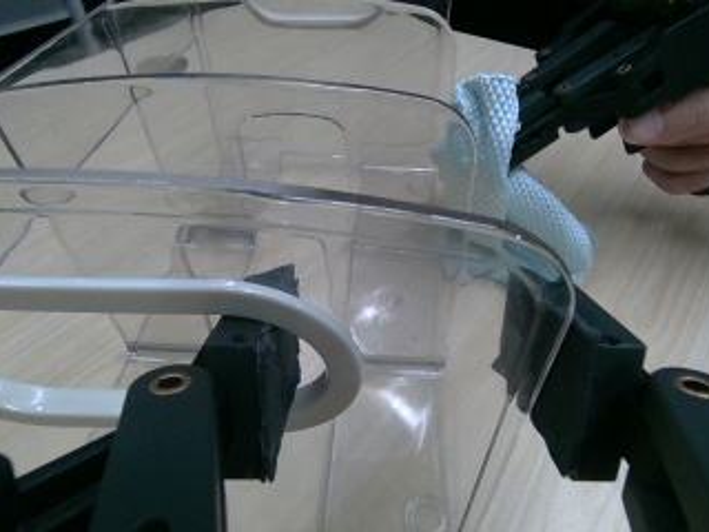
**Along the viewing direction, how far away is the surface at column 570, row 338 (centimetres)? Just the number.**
7.5

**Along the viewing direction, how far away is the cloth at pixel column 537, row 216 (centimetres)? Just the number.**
22.5

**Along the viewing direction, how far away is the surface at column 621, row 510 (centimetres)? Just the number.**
17.3

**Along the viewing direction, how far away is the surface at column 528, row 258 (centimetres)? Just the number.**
7.4

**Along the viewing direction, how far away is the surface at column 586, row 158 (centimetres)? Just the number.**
34.1

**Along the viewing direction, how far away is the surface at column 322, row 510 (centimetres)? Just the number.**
17.5

